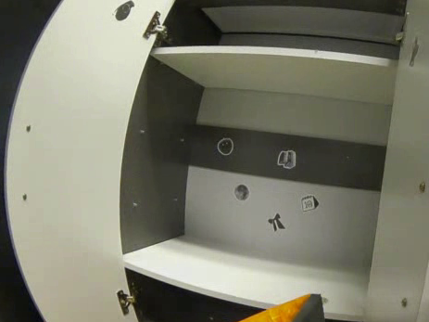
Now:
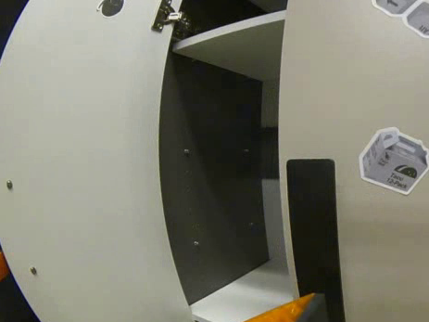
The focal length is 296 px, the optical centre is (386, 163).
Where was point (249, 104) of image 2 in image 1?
[191, 104]
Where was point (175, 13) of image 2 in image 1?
[160, 26]
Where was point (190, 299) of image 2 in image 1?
[124, 250]
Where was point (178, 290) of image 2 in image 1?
[118, 241]
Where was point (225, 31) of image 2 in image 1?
[193, 51]
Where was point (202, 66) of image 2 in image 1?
[166, 68]
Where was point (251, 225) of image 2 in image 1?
[173, 202]
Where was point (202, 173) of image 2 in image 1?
[149, 152]
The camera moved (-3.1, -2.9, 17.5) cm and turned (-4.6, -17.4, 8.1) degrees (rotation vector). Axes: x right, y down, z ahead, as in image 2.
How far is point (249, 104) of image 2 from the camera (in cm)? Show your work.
Same point in image 1: (191, 104)
Lens distortion: too large to triangulate
Estimated depth ≈ 53.5 cm
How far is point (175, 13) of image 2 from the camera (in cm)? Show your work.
Same point in image 1: (160, 26)
Lens distortion: too large to triangulate
Estimated depth ≈ 28.2 cm
